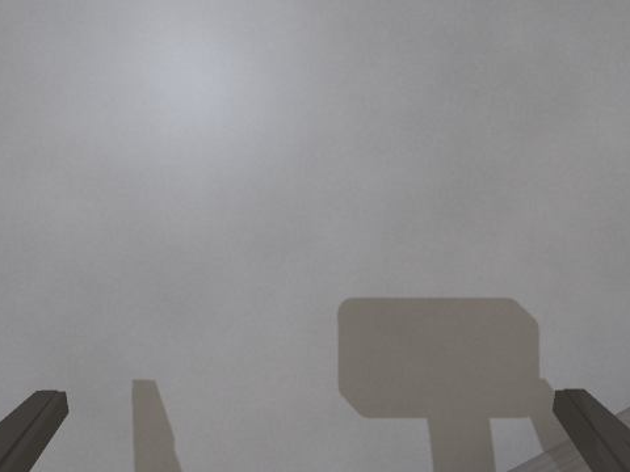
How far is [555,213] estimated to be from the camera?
0.142 m

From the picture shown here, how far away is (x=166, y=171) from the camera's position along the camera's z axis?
14.0cm

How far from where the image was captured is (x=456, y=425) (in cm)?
14.4

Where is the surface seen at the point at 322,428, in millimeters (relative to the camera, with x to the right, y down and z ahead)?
(2, 48, 143)

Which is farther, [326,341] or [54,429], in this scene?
[326,341]

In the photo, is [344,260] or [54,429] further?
[344,260]

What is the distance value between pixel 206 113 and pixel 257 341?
2.25 inches

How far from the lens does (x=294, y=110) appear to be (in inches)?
5.49

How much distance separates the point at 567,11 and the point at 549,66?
14mm

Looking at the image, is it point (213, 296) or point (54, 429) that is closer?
point (54, 429)

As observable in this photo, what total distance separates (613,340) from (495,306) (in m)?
0.031

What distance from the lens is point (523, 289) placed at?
0.142 meters

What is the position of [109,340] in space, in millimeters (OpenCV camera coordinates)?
(-50, 26, 141)

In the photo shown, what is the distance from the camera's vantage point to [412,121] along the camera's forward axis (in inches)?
5.51

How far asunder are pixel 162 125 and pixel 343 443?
0.296ft

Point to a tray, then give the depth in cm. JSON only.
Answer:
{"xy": [315, 228], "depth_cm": 14.1}

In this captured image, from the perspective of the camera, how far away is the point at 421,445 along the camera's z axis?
14.4 cm

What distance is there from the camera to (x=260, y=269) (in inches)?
5.56
